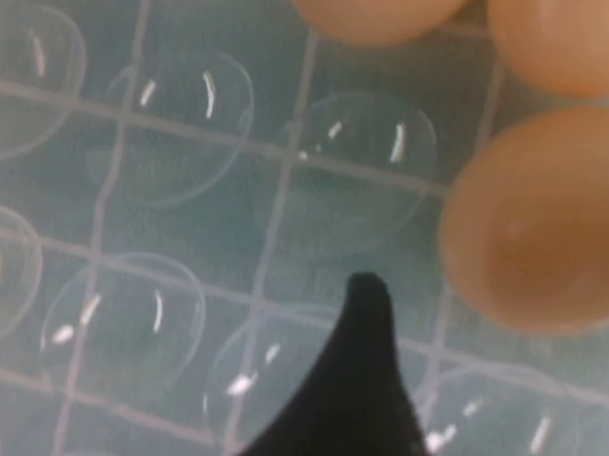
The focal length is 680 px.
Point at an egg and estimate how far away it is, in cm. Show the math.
Location: (559, 229)
Opposite edges: (559, 110), (559, 334)
Span in the image = 334 - 110 = 224 px
Real span ~ 4.8 cm
Distance from the camera = focal length * real span / span in the image = 680 * 4.8 / 224 = 14.6 cm
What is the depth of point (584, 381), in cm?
17.8
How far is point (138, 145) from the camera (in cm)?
20.2
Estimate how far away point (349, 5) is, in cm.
15.8
